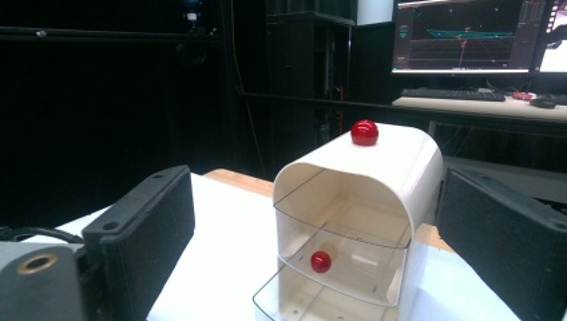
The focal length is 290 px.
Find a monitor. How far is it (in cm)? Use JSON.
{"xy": [460, 35], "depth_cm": 137.1}
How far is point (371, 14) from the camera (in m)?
1.92
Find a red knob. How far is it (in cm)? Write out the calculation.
Pixel: (364, 131)
Opposite edges: (351, 133), (379, 133)
Size in the image = 379 − 351 = 28 px
Physical size ≈ 2.5 cm
Depth = focal length × physical size ÷ size in the image = 290 × 2.5 ÷ 28 = 25.9 cm
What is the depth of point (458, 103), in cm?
123.6
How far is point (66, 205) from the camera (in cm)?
112.8
